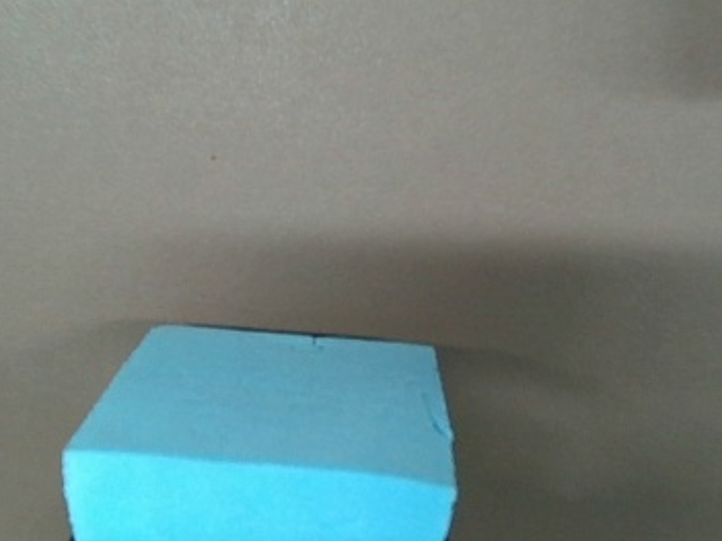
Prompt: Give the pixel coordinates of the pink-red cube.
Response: I'd need a view that shows the pink-red cube, and this one doesn't.

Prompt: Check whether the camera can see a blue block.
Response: Yes.

